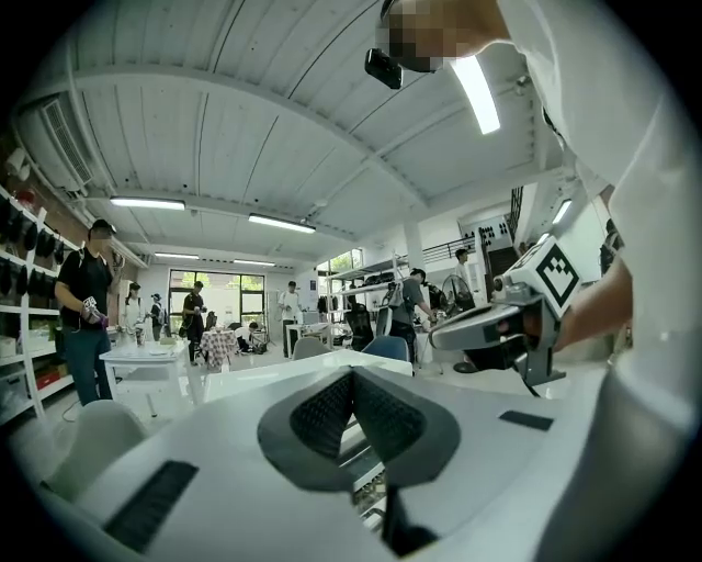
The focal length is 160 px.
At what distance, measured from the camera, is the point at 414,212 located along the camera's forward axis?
3.10 meters

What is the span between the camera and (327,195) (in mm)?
2538

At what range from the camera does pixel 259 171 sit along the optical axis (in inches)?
75.69

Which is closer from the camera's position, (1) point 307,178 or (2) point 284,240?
(1) point 307,178

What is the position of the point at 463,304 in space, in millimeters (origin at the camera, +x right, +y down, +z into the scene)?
(1712, 328, 2210)

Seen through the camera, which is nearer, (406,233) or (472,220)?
(406,233)

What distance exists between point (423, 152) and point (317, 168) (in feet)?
4.85

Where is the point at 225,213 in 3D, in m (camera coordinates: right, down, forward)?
(-2.169, -1.212, 2.370)

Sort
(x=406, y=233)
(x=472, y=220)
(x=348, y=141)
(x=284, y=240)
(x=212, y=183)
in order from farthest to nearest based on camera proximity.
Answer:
1. (x=472, y=220)
2. (x=284, y=240)
3. (x=406, y=233)
4. (x=212, y=183)
5. (x=348, y=141)

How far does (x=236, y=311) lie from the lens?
15.890 feet

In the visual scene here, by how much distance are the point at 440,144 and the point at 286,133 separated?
189.2 cm

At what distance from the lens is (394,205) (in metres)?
3.07

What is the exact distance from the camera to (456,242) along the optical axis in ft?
17.33

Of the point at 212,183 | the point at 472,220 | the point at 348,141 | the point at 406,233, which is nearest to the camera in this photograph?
the point at 348,141

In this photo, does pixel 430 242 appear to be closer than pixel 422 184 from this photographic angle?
No

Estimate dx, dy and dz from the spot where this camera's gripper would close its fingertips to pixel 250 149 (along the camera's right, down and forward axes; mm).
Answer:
(-1232, -1698, 1425)

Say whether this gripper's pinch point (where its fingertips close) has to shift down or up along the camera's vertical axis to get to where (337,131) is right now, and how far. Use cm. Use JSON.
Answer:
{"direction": "up", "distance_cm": 166.8}

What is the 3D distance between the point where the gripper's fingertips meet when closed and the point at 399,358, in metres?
1.18

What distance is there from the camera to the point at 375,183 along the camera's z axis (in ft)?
8.00

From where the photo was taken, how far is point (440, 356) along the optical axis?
2702 mm

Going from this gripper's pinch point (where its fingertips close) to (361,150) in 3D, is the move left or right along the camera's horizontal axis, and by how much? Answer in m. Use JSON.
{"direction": "right", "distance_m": 0.125}

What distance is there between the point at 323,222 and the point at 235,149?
2242 mm

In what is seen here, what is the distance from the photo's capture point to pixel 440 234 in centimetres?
558.9

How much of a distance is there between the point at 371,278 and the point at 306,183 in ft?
7.03

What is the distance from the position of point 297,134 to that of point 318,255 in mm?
3997

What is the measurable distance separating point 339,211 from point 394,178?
4.553 feet

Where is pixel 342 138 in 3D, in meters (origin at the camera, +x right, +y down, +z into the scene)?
(-0.076, -1.538, 1.440)
